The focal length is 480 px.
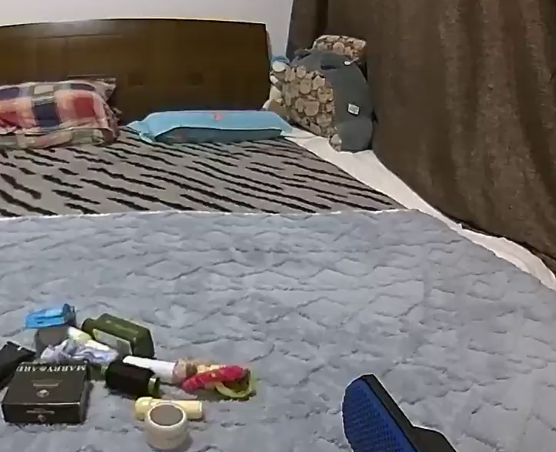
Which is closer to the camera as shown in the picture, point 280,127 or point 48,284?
point 48,284

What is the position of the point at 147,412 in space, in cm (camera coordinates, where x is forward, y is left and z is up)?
(36.8, 10.5, -15.7)

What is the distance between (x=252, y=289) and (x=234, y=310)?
0.070 meters

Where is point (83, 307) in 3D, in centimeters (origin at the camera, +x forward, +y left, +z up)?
(53.2, 23.2, -9.9)

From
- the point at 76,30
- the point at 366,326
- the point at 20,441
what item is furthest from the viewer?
the point at 76,30

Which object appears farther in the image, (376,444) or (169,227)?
(169,227)

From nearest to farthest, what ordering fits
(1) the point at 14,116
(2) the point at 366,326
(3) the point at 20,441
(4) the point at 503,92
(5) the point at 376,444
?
(5) the point at 376,444 → (3) the point at 20,441 → (2) the point at 366,326 → (4) the point at 503,92 → (1) the point at 14,116

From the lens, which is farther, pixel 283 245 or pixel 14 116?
pixel 14 116

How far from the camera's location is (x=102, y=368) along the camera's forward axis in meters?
0.403

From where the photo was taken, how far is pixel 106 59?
72.80 inches

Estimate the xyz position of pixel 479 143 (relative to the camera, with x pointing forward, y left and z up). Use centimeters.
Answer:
(110.9, -51.6, 20.4)

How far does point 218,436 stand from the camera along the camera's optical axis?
1.190 feet

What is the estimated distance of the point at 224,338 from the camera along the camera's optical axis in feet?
1.667

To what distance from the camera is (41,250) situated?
68.4cm

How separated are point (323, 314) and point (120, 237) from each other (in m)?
0.367

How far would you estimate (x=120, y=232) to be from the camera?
2.564 ft

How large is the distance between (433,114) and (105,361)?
1.106 metres

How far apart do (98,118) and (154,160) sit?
350 mm

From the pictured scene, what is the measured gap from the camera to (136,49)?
6.178ft

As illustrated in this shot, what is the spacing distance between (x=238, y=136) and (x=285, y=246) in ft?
3.387

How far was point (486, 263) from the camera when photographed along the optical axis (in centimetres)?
79.9

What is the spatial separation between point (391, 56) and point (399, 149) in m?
0.306

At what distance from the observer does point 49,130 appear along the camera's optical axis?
59.22 inches
